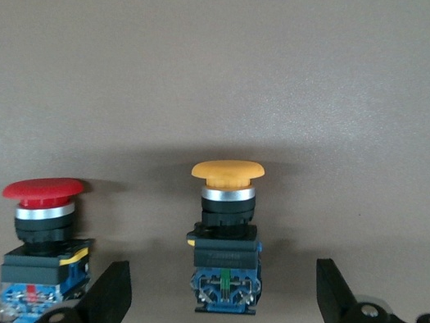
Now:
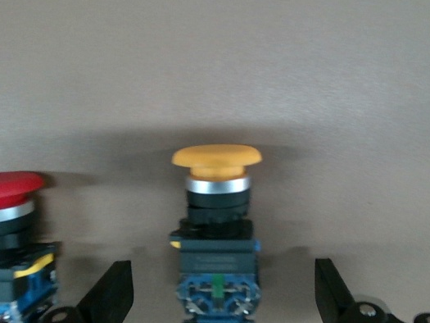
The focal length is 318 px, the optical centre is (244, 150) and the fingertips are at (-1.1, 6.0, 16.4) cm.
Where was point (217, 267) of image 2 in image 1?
[225, 263]
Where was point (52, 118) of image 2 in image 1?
[92, 134]
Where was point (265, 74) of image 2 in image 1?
[271, 101]
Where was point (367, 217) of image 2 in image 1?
[357, 226]
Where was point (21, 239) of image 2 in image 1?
[65, 234]
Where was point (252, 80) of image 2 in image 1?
[260, 107]
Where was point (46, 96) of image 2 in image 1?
[88, 116]
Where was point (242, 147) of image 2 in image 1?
[249, 162]
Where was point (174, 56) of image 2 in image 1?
[195, 86]
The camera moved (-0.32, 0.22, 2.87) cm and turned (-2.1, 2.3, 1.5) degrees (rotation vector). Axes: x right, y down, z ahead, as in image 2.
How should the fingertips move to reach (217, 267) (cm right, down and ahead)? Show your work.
Same point in image 1: (225, 263)
Lens distortion: small
With the camera's turn undone = (225, 263) rotated by (2.1, -2.3, -1.5) degrees = (215, 251)
Parallax in y = 251 - 267 = -16 px
Pixels from centre = 251 - 150 = 101 px
Depth = (focal length · move down - pixels from centre · move ahead) / parallax = (318 · 0.22 - 101 · 2.87) / (-16) = (69.96 - 289.87) / (-16) = -219.91 / (-16) = 13.7 cm
Right of the camera = (x - centre x) · depth / focal length = (217 - 244) · 13.7 / 318 = -1.2 cm
Down from the camera = (y - centre y) · depth / focal length = (267 - 150) · 13.7 / 318 = 5.0 cm
From the fingertips = (right, down, depth) - fingertips = (-1.2, 5.0, 13.7) - (-1.1, 6.0, 16.4) = (-0.1, -1.0, -2.7) cm
Would closing now pinch that exact spot? maybe
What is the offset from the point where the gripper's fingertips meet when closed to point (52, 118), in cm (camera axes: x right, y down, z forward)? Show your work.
Same point in image 1: (92, 134)
Lens distortion: small
With the camera's turn undone = (92, 134) rotated by (2.1, -2.3, -1.5) degrees = (75, 126)
Parallax in x = 75 - 52 = 23 px
Pixels from centre = 75 - 244 = -169 px
Depth = (focal length · move right - pixels from centre · move ahead) / parallax = (318 · (-0.32) - (-169) · 2.87) / 23 = (-101.76 - (-485.03)) / 23 = 383.27 / 23 = 16.7 cm
Right of the camera = (x - centre x) · depth / focal length = (52 - 244) · 16.7 / 318 = -10.1 cm
Down from the camera = (y - centre y) · depth / focal length = (118 - 150) · 16.7 / 318 = -1.7 cm
From the fingertips = (right, down, depth) - fingertips = (-10.1, -1.7, 16.7) - (-1.1, 6.0, 16.4) = (-9.0, -7.7, 0.3) cm
Would closing now pinch that exact spot? no
